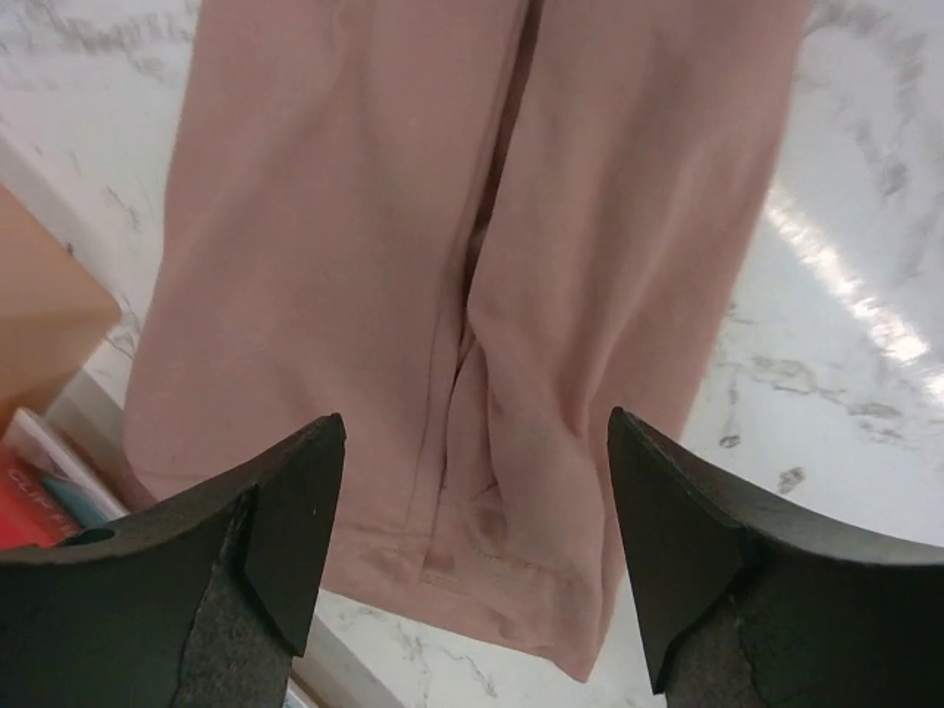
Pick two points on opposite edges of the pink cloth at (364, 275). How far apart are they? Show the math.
Physical span: about 20.3 cm
Edges: (165, 236), (712, 343)
Span in pixels = sqrt((712 - 165)^2 + (343 - 236)^2) = 557 px
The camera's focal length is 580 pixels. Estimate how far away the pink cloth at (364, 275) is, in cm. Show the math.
Distance from the camera = focal length * physical span / span in pixels = 580 * 20.3 / 557 = 21.1 cm
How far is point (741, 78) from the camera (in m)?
0.165
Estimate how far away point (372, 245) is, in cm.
20.3
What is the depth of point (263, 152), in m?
0.200
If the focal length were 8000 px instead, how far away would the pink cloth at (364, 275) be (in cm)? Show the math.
Distance from the camera = focal length * physical span / span in pixels = 8000 * 20.3 / 557 = 291.6 cm
